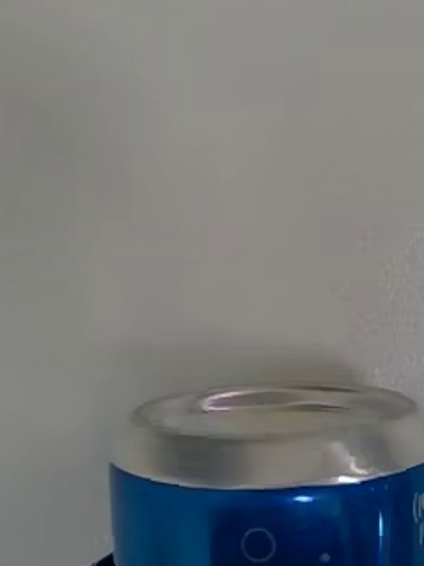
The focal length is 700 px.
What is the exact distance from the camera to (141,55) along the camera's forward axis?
149mm

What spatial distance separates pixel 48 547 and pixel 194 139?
90 mm

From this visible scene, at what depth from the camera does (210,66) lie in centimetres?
14.7

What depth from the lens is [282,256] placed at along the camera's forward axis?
5.59 inches

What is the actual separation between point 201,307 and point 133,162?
33 millimetres

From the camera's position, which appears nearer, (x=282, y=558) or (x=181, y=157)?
(x=282, y=558)

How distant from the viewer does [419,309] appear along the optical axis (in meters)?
0.136

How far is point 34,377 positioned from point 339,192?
74mm

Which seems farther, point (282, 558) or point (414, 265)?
point (414, 265)

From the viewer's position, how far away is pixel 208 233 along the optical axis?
145 mm

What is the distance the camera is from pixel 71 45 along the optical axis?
151mm

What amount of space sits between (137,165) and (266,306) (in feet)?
0.129

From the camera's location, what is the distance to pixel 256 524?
90 mm

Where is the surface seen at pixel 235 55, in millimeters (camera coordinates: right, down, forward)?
(5, -46, 146)

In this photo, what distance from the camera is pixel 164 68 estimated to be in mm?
148

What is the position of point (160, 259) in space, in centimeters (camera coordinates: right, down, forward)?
(-1.0, -0.4, 14.6)

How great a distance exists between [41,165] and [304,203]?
5.5cm

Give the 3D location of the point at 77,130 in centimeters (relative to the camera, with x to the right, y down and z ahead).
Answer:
(-2.7, -3.1, 15.0)

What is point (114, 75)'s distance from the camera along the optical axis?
0.150 metres

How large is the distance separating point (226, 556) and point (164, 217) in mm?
75
